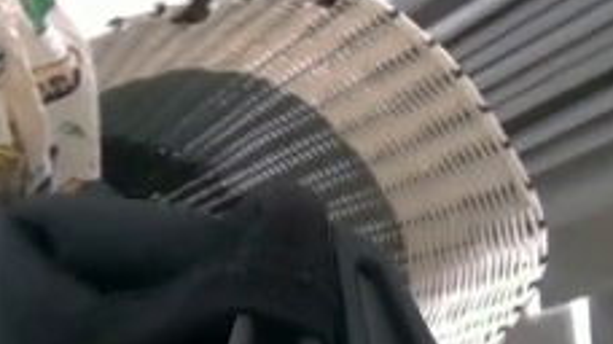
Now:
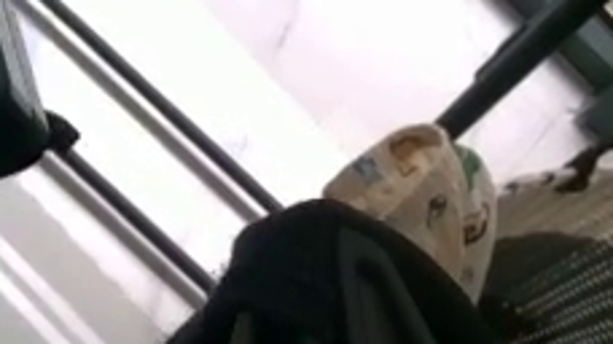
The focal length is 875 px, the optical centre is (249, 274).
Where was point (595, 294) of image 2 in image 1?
[251, 131]
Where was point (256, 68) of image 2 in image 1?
out of view
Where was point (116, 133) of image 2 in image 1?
out of view
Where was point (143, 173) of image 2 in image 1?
out of view
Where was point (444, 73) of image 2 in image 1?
out of view
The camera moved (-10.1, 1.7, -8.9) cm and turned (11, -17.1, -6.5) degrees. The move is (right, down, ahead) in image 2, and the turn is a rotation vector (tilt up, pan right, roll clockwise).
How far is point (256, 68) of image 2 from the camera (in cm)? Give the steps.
Same point in image 1: out of view, so can't triangulate
Depth by eye ≈ 114.4 cm
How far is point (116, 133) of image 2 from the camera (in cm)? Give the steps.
Same point in image 1: out of view, so can't triangulate
Depth by eye ≈ 103.5 cm
